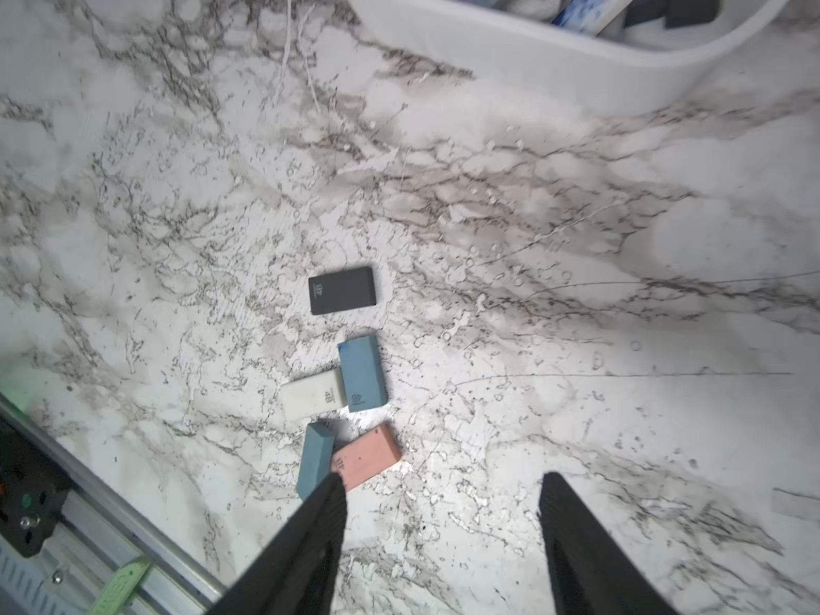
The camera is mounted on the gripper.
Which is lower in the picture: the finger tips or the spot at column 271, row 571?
the spot at column 271, row 571
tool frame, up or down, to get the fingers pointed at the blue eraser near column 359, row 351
down
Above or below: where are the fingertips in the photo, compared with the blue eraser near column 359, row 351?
below
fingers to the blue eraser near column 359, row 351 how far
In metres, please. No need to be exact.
0.15m
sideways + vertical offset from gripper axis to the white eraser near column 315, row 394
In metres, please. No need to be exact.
left: 0.09m, then down: 0.07m
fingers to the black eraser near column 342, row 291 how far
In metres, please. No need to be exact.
0.17m
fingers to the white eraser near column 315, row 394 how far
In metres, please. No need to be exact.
0.17m
